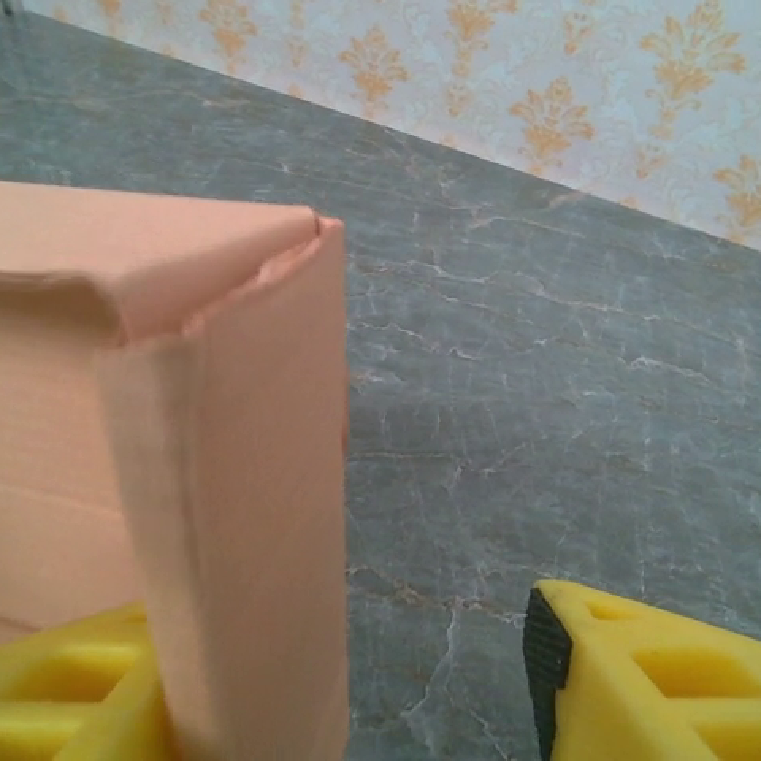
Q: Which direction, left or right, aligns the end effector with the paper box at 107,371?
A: Left, that's it.
